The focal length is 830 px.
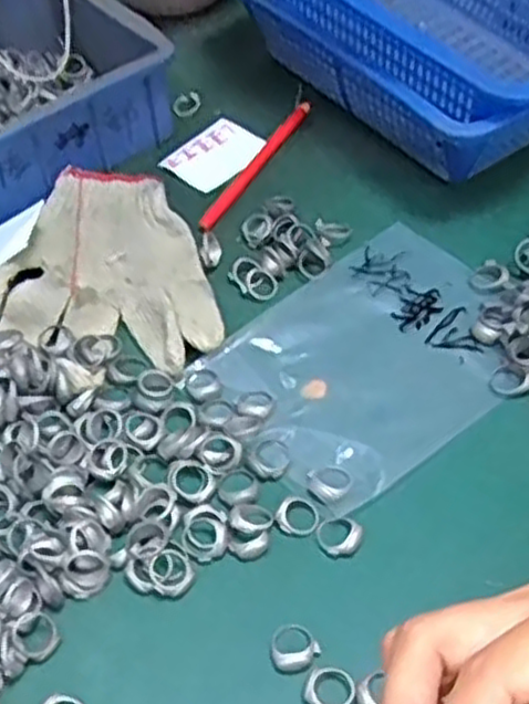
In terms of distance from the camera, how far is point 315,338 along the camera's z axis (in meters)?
0.523

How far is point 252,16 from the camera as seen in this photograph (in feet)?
2.396

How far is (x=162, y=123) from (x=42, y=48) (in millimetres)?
152

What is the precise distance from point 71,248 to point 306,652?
1.068ft

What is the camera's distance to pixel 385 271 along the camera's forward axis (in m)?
0.554

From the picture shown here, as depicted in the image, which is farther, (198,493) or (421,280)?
(421,280)

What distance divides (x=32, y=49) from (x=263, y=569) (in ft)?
1.726

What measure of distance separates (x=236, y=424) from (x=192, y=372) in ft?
0.181

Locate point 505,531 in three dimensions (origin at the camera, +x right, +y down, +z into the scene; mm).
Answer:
(126, 94, 423)

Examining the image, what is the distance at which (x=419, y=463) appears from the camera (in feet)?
1.471

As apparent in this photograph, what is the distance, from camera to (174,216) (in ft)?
1.961

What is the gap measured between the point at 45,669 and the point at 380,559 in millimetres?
174

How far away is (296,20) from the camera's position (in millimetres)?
656

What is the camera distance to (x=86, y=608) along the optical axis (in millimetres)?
408

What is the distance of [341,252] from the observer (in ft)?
1.865

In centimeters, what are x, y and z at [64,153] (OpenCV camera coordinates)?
(-14.3, -14.1, 62.2)

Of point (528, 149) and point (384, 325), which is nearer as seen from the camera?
point (384, 325)

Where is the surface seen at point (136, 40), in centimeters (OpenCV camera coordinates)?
(-9.8, -23.8, 67.5)

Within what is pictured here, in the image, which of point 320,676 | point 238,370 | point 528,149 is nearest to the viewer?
point 320,676

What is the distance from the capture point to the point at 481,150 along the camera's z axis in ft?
1.935

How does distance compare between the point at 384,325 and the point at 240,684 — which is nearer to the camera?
the point at 240,684

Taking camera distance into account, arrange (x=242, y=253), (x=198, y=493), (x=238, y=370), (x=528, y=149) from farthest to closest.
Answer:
(x=528, y=149) → (x=242, y=253) → (x=238, y=370) → (x=198, y=493)

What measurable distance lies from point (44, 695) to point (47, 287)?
0.847 feet
